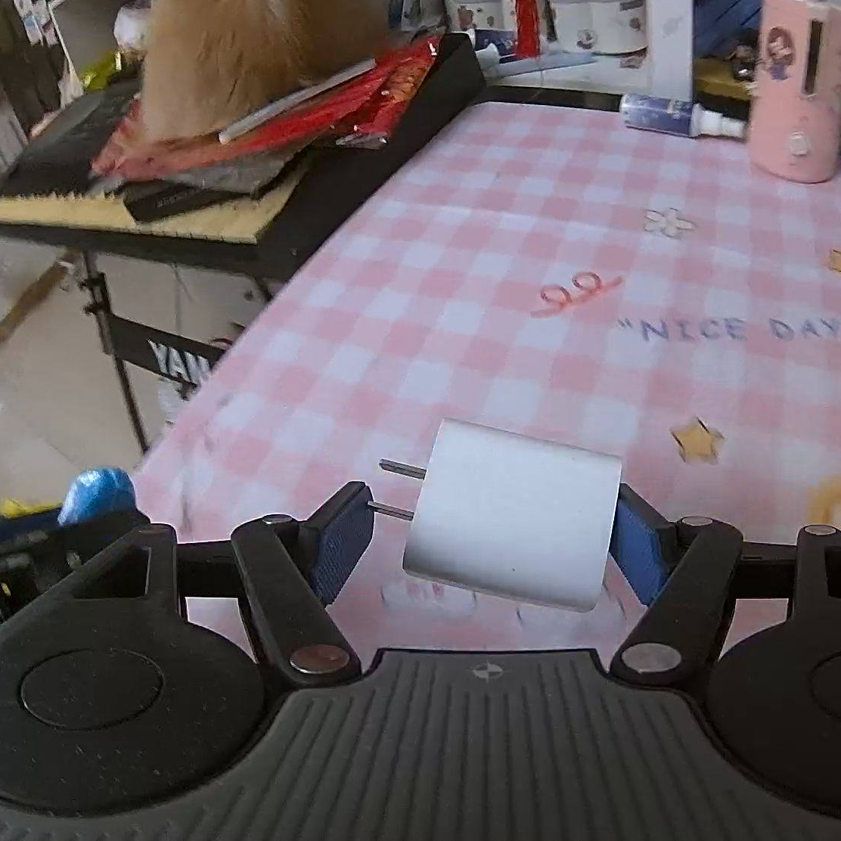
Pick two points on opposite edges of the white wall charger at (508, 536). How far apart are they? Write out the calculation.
Physical size ≈ 3.7 cm
Edges: (495, 596), (532, 437)
Apparent size = √((532 - 495)² + (596 - 437)²) = 163 px
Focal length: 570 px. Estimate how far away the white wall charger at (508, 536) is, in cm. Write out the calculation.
Depth = focal length · physical size / apparent size = 570 · 3.7 / 163 = 12.9 cm
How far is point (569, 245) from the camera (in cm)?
39.0
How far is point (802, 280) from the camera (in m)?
0.339
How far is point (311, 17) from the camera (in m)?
0.454
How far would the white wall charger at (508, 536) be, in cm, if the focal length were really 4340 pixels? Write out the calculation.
Depth = focal length · physical size / apparent size = 4340 · 3.7 / 163 = 98.5 cm
